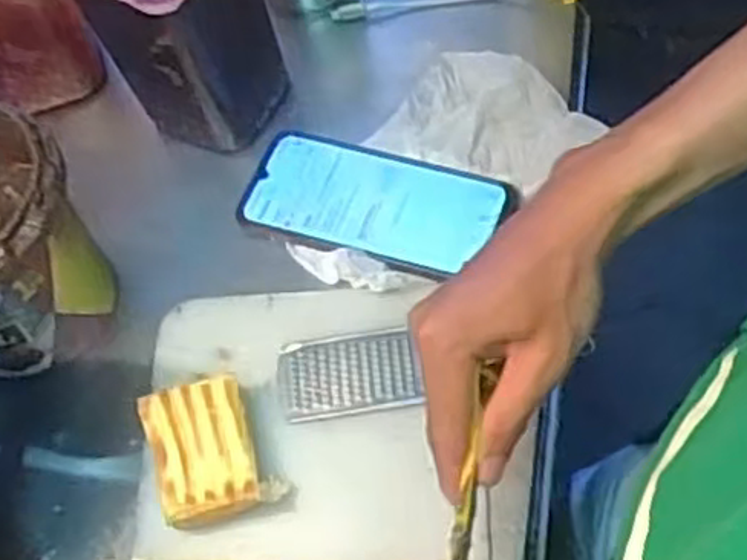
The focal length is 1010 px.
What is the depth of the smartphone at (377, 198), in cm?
65.2
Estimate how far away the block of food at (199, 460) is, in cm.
56.2
